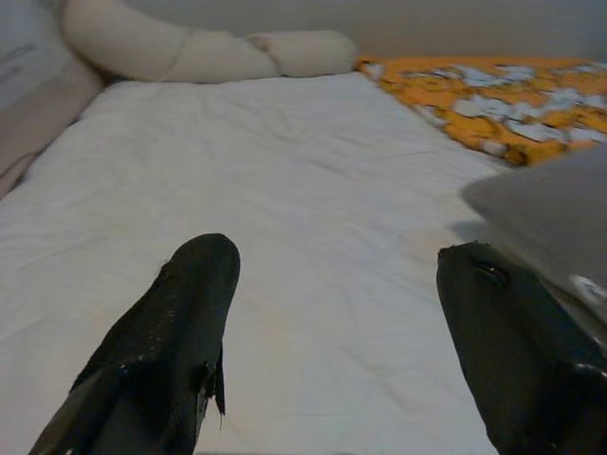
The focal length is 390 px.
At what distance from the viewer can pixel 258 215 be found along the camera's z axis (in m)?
0.477

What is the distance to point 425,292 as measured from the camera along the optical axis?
0.372 m

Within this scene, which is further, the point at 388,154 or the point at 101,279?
the point at 388,154

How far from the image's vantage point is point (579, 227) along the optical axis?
313mm

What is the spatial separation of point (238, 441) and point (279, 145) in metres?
0.488

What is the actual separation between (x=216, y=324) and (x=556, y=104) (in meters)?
0.986

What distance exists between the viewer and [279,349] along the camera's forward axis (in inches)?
12.39

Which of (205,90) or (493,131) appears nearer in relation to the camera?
(493,131)

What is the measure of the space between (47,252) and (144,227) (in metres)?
0.098

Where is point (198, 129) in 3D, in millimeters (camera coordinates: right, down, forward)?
(-192, -180, 702)

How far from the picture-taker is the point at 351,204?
50.6cm

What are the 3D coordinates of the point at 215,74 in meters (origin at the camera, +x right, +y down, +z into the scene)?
(-0.215, -0.373, 0.935)

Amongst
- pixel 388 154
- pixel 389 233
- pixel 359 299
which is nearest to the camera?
pixel 359 299

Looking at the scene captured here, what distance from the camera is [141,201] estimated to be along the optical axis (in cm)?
49.8

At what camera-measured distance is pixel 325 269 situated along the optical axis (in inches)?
15.64

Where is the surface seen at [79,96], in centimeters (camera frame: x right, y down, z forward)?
(-46.9, -27.6, 80.6)

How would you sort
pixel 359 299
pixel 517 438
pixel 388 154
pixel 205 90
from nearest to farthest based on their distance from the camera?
pixel 517 438 < pixel 359 299 < pixel 388 154 < pixel 205 90

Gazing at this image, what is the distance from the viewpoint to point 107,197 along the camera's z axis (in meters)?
0.505

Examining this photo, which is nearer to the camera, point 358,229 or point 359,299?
point 359,299

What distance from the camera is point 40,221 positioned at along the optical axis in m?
0.455

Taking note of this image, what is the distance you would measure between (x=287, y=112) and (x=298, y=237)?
0.426 metres

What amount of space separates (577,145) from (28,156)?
87.6 cm

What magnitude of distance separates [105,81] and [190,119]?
348mm
